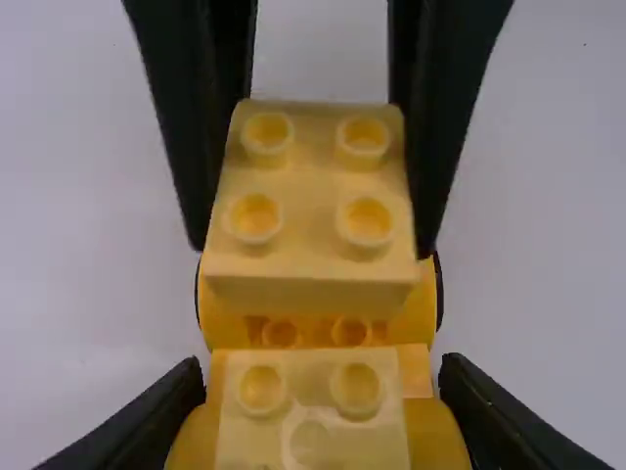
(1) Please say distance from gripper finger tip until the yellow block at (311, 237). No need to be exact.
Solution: The yellow block at (311, 237) is 2 in away.
